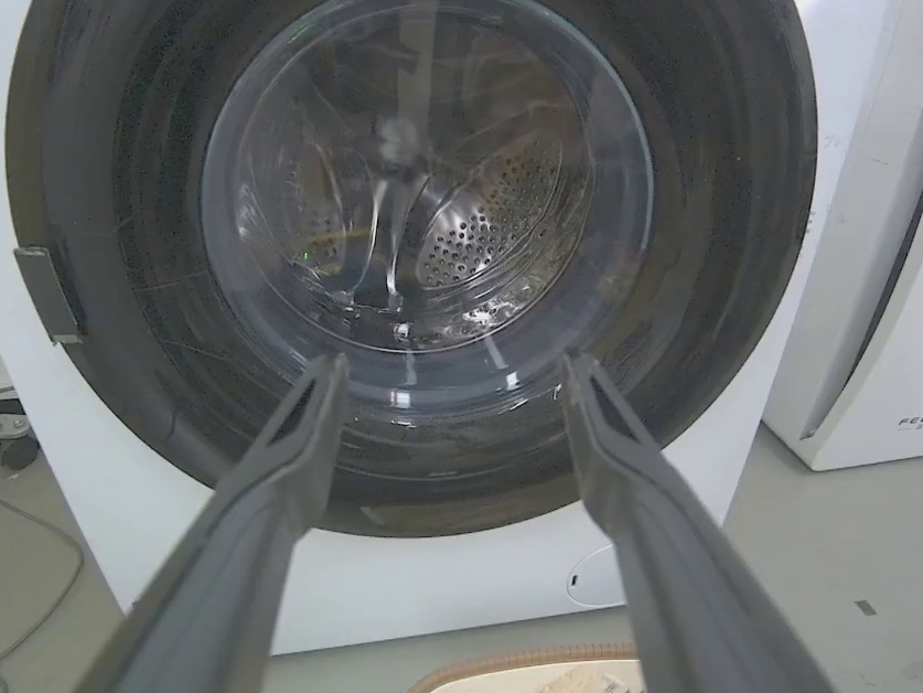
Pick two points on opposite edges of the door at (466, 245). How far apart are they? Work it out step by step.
Actual size ≈ 48.6 cm
Opposite edges: (27, 245), (800, 245)
Size in the image = 800 − 27 = 773 px
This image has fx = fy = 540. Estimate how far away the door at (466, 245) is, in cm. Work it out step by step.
Depth = focal length × actual size / size in the image = 540 × 48.6 / 773 = 34.0 cm
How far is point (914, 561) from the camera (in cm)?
69.6
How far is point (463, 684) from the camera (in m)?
0.442
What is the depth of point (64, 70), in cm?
27.2
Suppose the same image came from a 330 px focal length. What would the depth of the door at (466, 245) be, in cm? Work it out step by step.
Depth = focal length × actual size / size in the image = 330 × 48.6 / 773 = 20.7 cm
